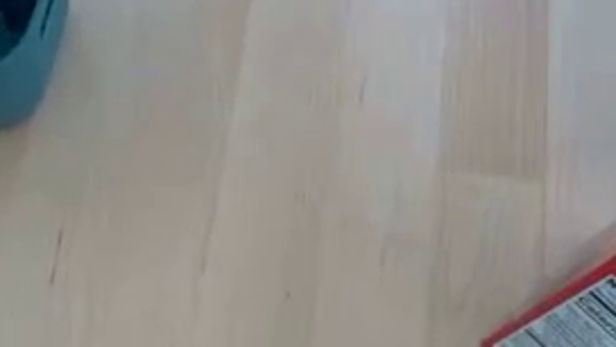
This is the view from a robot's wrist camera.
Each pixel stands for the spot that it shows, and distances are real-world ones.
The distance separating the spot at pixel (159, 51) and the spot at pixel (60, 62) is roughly 0.049 m.
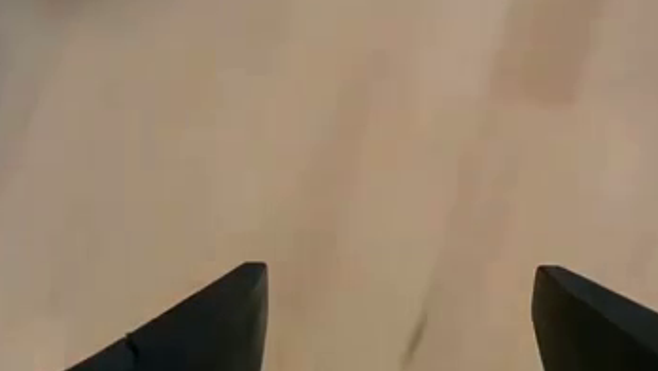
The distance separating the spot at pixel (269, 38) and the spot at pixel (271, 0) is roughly 0.019 m.
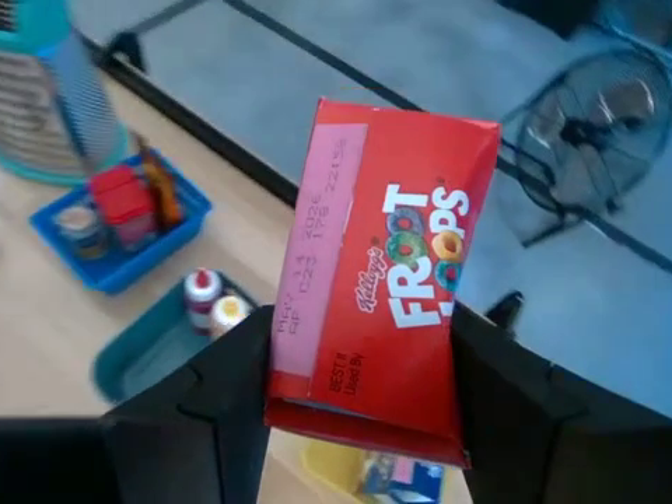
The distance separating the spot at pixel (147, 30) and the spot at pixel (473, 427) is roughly 2.313 m.
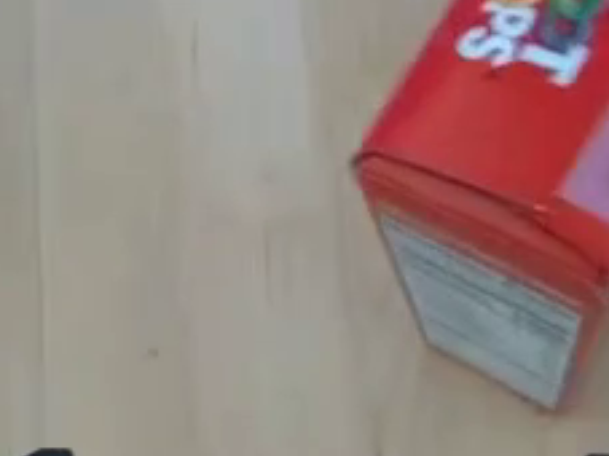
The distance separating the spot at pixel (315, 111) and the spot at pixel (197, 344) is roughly 0.080 m.
